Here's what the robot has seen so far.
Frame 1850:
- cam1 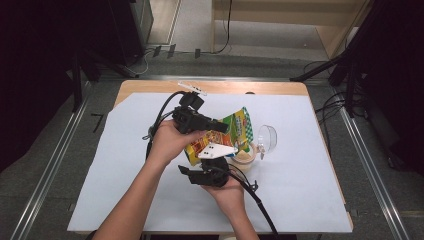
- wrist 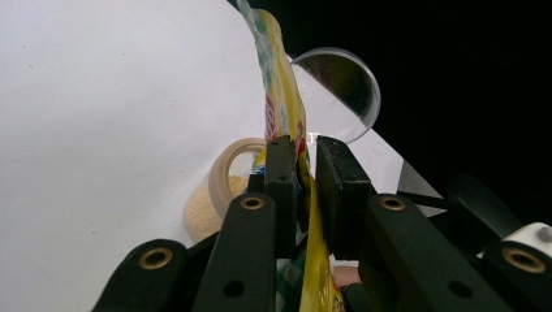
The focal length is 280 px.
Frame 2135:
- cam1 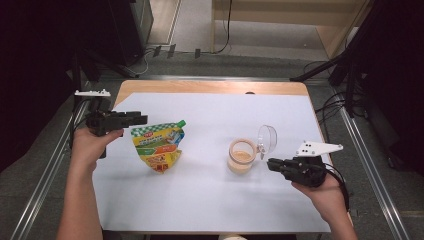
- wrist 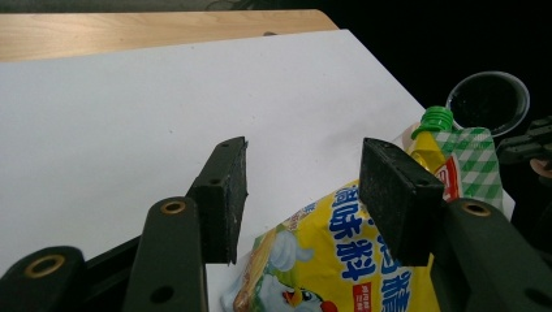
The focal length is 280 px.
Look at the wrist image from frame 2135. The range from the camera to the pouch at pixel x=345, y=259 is six inches.
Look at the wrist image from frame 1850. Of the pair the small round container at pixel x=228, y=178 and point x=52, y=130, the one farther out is point x=52, y=130.
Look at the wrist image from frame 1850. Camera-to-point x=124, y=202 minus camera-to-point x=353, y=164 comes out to six inches.
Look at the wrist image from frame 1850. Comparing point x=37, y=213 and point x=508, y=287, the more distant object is point x=37, y=213.
